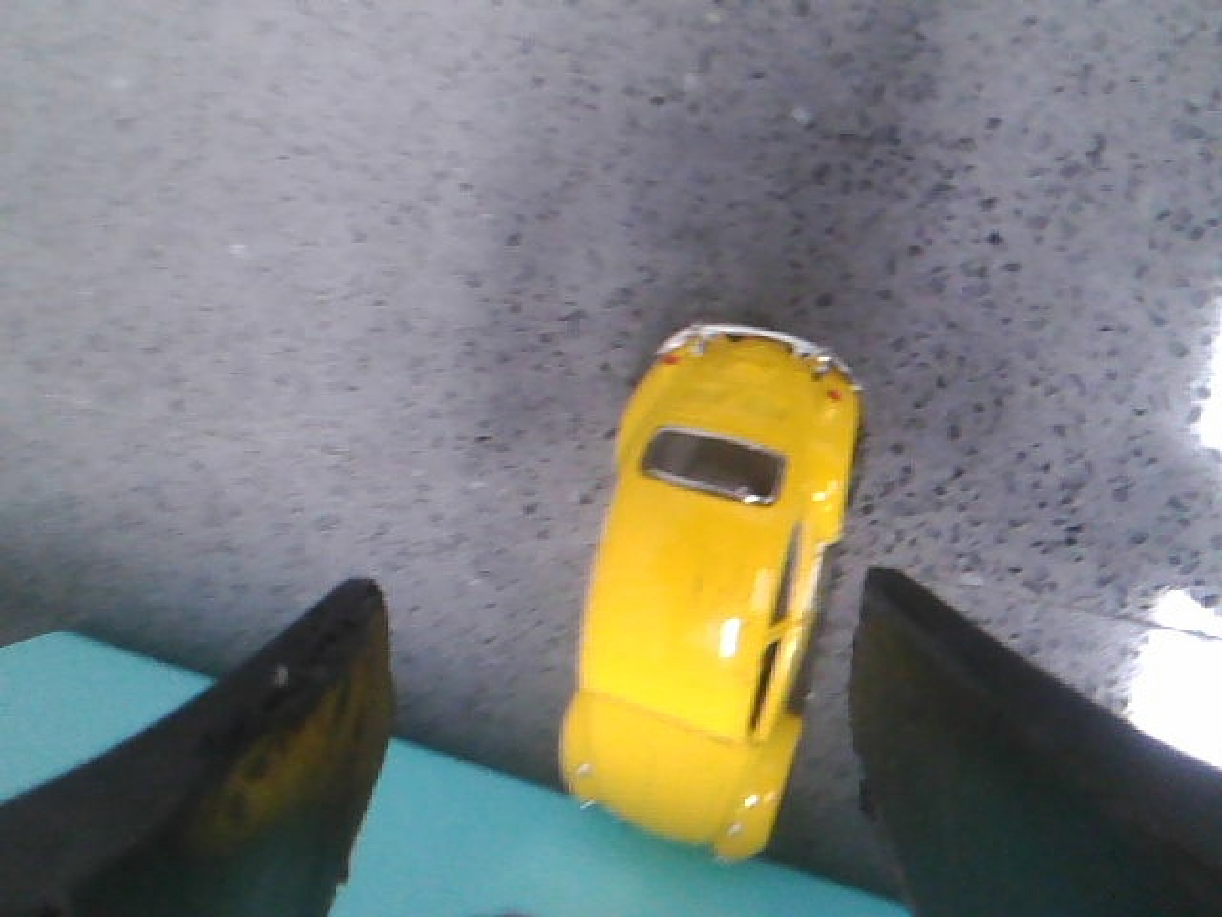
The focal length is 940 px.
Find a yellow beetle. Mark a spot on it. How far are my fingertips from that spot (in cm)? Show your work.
Where the fingertips would meet: at (609, 688), depth ≈ 11.6 cm
Yellow beetle: at (736, 440), depth ≈ 16.3 cm
Forward = object depth − fingertip depth = 16.3 − 11.6 = 4.7 cm
Right of the fingertips ≈ 2.2 cm
Down from the fingertips ≈ -3.0 cm
Distance = √(forward² + right² + down²) = √(4.7² + 2.2² + (-3.0)²) = 6.0 cm
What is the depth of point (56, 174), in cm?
26.4
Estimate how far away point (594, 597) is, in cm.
17.0
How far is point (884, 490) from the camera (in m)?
0.186
